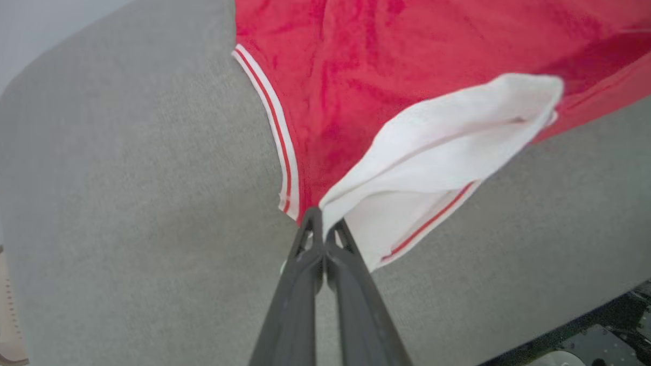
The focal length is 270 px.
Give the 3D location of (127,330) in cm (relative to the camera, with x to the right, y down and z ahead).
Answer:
(-17.9, 13.4, 23.1)

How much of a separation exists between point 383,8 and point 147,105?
0.257 metres

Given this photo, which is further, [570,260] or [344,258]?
[570,260]

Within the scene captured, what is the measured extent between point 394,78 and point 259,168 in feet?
0.478

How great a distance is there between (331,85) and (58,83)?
0.342 metres

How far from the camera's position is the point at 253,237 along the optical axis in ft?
0.759

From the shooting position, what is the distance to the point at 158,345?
0.228 meters

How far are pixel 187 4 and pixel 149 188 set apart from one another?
0.222m

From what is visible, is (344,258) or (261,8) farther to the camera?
(261,8)

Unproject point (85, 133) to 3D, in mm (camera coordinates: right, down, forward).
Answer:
(-263, -54, 273)

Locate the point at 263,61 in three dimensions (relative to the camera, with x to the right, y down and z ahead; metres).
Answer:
(-0.061, -0.119, 0.250)

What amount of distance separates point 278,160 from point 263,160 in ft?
0.047

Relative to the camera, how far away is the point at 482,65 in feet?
0.752

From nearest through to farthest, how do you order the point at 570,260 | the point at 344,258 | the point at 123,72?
1. the point at 344,258
2. the point at 570,260
3. the point at 123,72

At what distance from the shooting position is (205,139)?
0.250m

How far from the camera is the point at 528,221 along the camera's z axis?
22.7 cm

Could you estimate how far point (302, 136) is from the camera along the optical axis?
23.1 cm

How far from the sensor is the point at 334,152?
0.222m

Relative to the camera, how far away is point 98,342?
0.232m

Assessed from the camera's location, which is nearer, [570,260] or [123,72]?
[570,260]

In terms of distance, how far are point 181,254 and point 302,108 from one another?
6.74 inches

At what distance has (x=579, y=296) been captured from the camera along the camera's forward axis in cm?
22.3

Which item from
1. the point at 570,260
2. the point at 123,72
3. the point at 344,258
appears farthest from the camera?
the point at 123,72
